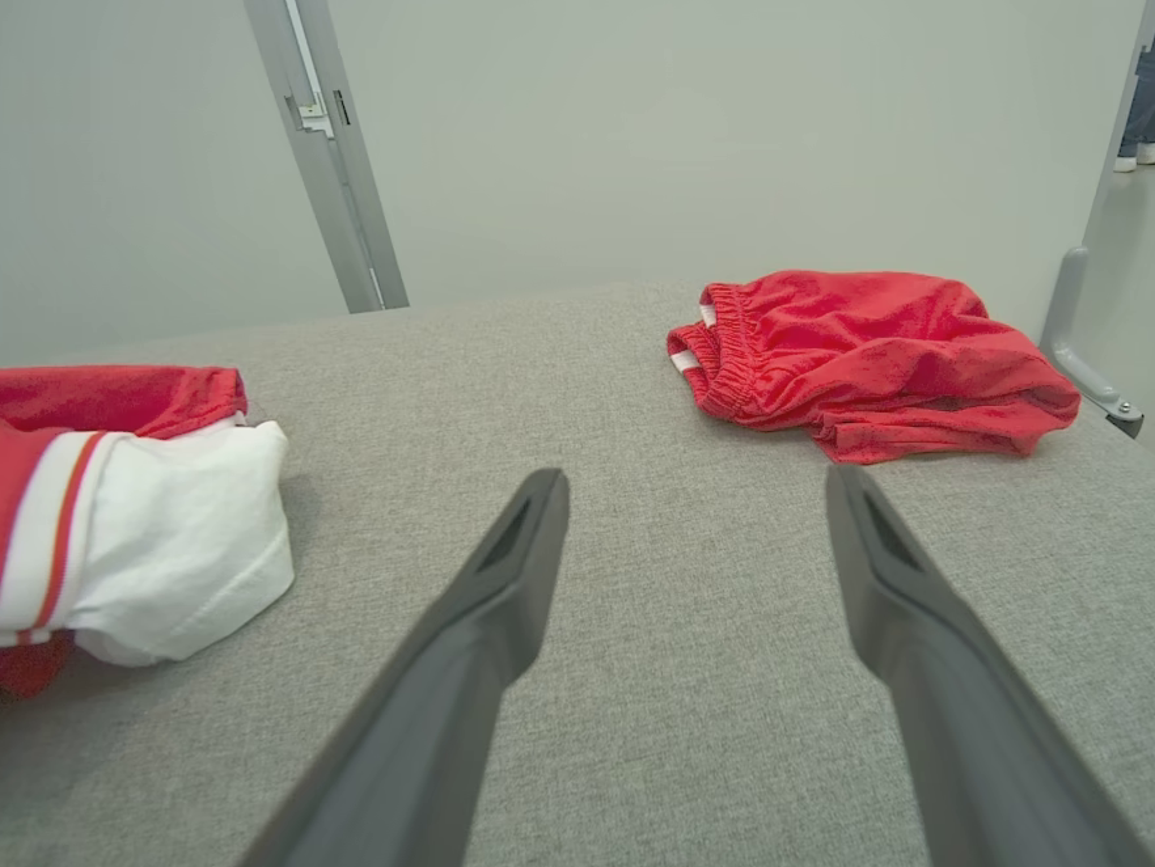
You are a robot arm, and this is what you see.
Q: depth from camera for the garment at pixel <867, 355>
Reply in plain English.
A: The camera is 30.2 centimeters from the garment at pixel <867, 355>.
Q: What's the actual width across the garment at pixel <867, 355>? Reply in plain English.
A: Probably around 19.3 centimeters.
